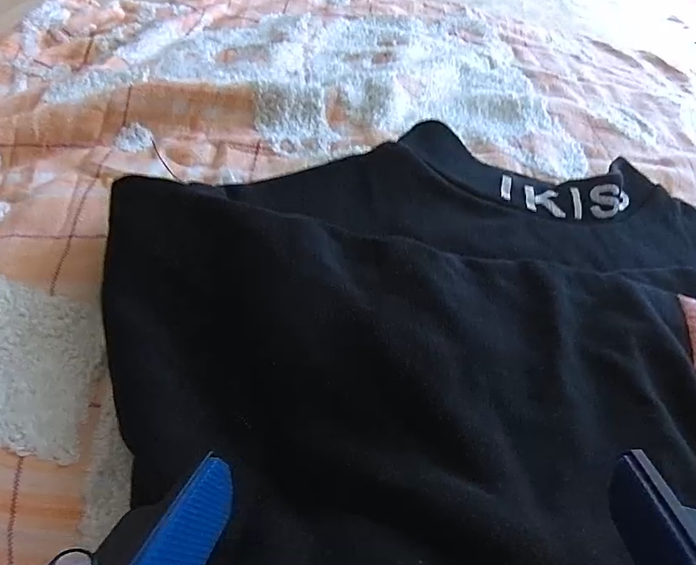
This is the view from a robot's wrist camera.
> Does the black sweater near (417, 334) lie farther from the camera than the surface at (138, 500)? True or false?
true
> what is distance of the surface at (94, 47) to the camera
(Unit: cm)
31.8
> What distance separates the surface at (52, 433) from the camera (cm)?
14.9
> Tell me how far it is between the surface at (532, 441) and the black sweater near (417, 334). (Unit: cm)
5.0
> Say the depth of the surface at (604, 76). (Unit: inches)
17.7
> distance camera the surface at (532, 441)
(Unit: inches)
5.8
